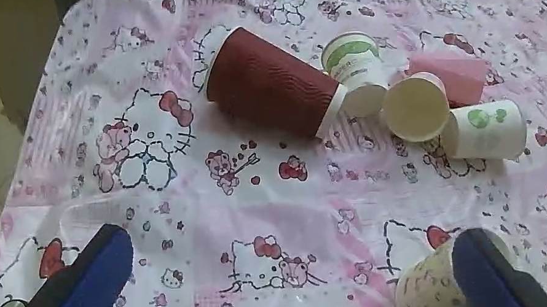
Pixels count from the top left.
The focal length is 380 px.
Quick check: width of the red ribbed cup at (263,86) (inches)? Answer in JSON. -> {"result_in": 3}
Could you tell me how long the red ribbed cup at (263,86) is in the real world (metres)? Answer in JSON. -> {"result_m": 0.13}
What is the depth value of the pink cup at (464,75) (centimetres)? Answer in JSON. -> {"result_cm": 42}
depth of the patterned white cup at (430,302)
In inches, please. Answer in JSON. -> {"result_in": 8}
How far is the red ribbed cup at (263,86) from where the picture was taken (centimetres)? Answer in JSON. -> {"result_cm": 36}
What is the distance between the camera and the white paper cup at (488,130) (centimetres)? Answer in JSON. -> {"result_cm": 35}
